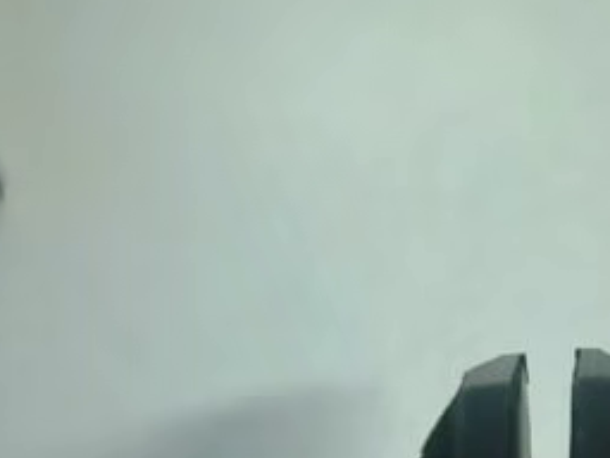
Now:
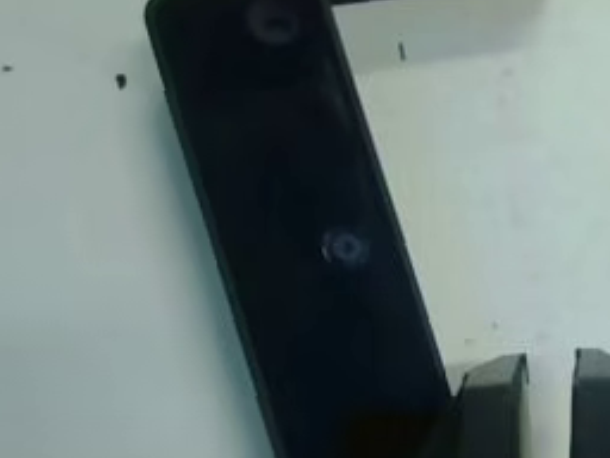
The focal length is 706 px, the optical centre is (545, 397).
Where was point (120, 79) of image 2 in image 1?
out of view
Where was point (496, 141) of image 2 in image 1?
out of view
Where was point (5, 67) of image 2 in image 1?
out of view
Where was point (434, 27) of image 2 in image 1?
out of view
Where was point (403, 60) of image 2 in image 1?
out of view
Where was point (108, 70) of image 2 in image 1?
out of view
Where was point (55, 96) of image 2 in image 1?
out of view
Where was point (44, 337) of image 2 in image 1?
out of view
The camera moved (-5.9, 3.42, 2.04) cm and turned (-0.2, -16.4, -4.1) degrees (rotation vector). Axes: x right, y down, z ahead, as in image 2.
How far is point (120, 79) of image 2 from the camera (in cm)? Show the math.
Match in image 1: out of view, so can't triangulate
Depth by eye ≈ 12.0 cm
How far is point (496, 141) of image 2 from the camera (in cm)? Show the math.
Match in image 1: out of view, so can't triangulate
Depth by eye ≈ 13.3 cm
